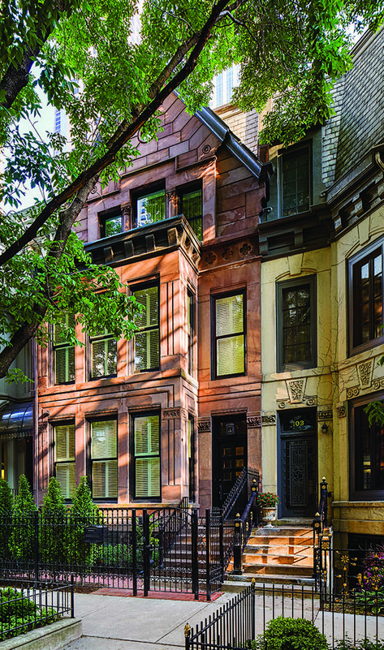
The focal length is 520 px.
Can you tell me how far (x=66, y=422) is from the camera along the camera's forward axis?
641 inches

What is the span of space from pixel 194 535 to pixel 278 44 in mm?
9590

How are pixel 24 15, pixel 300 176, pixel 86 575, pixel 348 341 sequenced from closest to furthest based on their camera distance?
1. pixel 24 15
2. pixel 86 575
3. pixel 348 341
4. pixel 300 176

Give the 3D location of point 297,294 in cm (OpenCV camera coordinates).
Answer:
(295, -86, 1461)

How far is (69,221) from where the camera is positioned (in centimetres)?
938

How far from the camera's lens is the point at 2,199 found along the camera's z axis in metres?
9.69

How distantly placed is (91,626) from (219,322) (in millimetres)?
9294

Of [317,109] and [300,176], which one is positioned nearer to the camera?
[317,109]

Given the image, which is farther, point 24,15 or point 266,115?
point 266,115

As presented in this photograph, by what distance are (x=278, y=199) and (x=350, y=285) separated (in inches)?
147

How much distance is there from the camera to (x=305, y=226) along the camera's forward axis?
1438 centimetres

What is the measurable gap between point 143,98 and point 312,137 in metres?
7.51

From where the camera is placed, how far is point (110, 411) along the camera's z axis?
591 inches

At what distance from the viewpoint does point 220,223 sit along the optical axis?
15805mm

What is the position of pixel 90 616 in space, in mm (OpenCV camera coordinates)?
(-1644, 4721, 8469)

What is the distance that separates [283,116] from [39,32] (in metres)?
7.31

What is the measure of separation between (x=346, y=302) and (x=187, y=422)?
522 cm

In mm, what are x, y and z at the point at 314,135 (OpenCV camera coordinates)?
(3574, -5539, 15242)

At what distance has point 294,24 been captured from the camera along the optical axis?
10.3 metres

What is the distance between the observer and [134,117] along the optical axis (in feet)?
33.3

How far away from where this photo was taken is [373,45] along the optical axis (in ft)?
48.9

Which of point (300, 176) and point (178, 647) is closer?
point (178, 647)

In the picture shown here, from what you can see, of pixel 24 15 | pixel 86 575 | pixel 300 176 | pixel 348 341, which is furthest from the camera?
pixel 300 176
